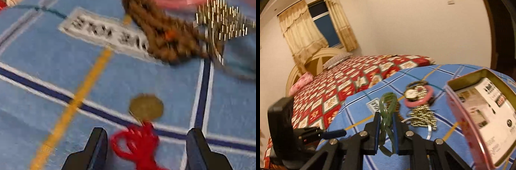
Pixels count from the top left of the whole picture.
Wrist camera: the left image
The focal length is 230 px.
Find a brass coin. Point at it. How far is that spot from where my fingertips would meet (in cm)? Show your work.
Where the fingertips would meet: pixel (145, 135), depth ~ 13.1 cm
Brass coin: pixel (146, 107), depth ~ 14.4 cm
Forward = object depth - fingertip depth = 14.4 - 13.1 = 1.3 cm
Right of the fingertips ~ 0.1 cm
Down from the fingertips ~ -1.5 cm
Total distance = sqrt(forward**2 + right**2 + down**2) = sqrt(1.3**2 + 0.1**2 + (-1.5)**2) = 2.0 cm
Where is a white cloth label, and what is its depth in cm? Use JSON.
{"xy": [105, 35], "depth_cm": 18.9}
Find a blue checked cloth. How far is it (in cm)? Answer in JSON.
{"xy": [31, 79], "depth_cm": 14.1}
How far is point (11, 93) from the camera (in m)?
0.132
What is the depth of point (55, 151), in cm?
11.6
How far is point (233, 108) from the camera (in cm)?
15.0
